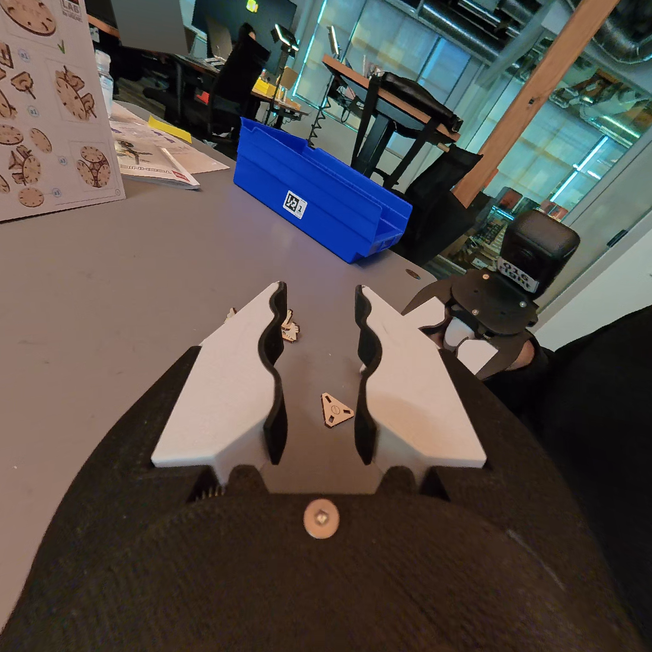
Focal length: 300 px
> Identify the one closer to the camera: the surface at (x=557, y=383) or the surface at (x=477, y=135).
surface at (x=557, y=383)
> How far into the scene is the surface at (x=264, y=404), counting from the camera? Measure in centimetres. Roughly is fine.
8
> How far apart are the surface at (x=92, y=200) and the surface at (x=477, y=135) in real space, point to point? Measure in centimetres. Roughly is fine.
603
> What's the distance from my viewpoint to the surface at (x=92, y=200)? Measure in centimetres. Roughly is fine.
29
